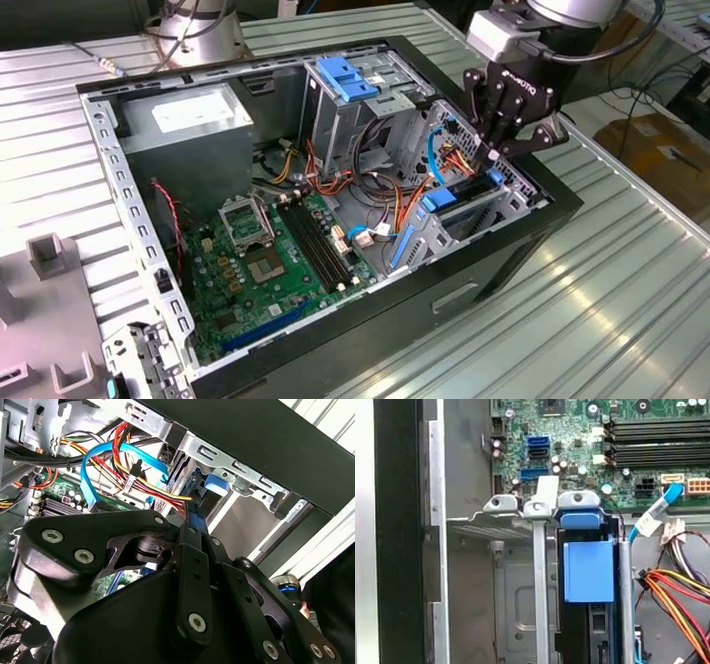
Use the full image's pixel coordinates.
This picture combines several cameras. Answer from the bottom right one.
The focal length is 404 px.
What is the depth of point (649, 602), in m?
0.324
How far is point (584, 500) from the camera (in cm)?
17.3
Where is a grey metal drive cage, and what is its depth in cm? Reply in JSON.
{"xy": [517, 612], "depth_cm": 33.1}
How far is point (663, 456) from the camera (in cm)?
30.6
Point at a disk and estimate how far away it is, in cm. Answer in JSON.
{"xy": [589, 573], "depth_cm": 17.4}
